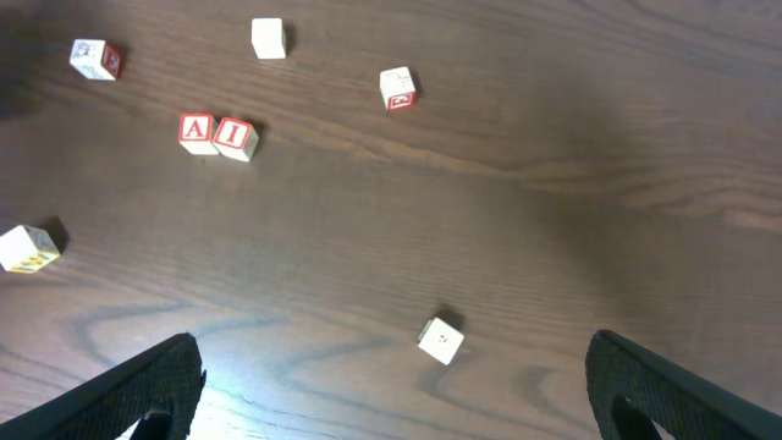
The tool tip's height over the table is 29.5 centimeters.
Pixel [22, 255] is 3.0 centimeters above the table.
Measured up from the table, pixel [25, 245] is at 3.1 centimeters.
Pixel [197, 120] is 3.0 centimeters above the table.
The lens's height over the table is 39.5 centimeters.
